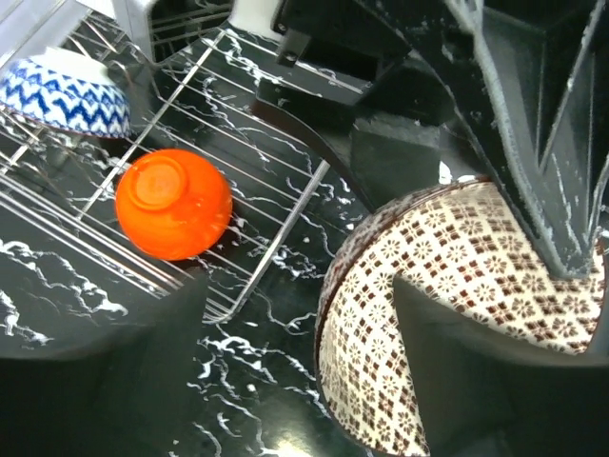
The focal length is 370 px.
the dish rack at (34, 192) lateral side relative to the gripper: left
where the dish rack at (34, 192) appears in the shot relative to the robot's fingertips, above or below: above
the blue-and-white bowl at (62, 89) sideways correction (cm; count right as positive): -21
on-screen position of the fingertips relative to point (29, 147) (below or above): below
